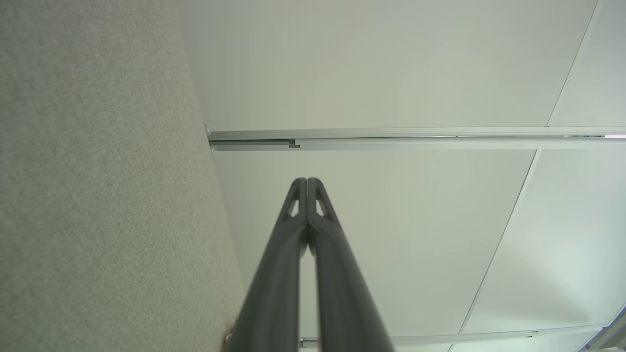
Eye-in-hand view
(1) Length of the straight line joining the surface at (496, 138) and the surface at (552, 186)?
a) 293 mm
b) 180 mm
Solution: a
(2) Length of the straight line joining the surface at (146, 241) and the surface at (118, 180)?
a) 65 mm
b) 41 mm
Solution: a
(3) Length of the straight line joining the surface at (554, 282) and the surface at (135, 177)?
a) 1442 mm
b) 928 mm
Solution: a
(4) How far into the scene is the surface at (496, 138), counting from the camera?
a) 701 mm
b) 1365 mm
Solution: a
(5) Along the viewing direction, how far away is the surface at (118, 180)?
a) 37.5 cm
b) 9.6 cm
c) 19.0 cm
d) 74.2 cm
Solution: c
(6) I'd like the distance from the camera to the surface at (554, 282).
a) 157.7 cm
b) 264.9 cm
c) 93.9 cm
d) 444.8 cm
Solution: c
